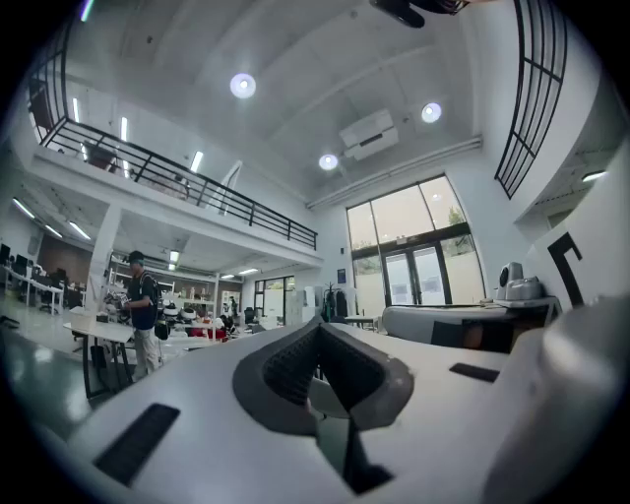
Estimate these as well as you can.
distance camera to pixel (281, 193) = 4.77 metres.
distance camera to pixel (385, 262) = 4.19 metres.
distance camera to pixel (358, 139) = 3.47 metres.
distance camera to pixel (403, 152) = 3.97 metres.
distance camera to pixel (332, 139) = 4.08 metres.
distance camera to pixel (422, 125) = 3.20 metres.
